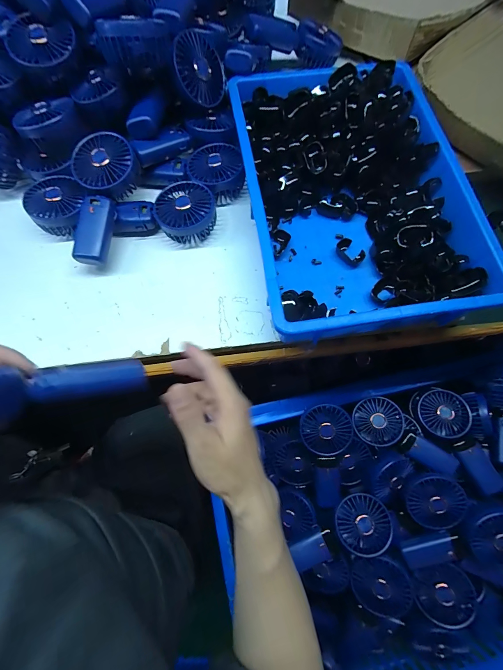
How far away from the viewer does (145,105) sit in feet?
1.440

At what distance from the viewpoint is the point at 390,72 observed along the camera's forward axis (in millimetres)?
471

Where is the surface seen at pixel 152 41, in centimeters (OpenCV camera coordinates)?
(-12.3, -36.0, 38.7)

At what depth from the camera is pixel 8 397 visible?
0.762 feet

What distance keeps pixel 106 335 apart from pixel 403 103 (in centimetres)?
55.1

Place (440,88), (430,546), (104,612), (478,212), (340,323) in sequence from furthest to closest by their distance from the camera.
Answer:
1. (440,88)
2. (430,546)
3. (478,212)
4. (340,323)
5. (104,612)

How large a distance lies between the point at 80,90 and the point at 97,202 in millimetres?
165

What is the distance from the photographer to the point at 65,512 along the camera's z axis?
323 mm

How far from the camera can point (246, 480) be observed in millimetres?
244

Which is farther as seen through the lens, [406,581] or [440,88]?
[440,88]

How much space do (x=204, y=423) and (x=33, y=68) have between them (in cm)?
52.1

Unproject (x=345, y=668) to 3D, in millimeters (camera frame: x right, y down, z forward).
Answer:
(151, 535, 441)

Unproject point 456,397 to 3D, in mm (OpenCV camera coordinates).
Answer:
(386, 120, 551)

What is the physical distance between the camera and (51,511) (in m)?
0.318

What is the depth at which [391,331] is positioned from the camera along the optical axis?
422 mm

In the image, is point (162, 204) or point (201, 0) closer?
point (162, 204)

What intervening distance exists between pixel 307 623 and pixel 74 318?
44.7cm

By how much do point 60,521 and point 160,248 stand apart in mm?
370

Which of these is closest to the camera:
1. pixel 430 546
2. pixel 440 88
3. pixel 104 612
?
pixel 104 612

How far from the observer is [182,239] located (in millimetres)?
456

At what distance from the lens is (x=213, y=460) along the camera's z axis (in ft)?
0.785

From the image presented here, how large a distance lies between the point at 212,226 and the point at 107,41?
9.61 inches

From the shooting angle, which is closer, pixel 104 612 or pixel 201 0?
pixel 104 612
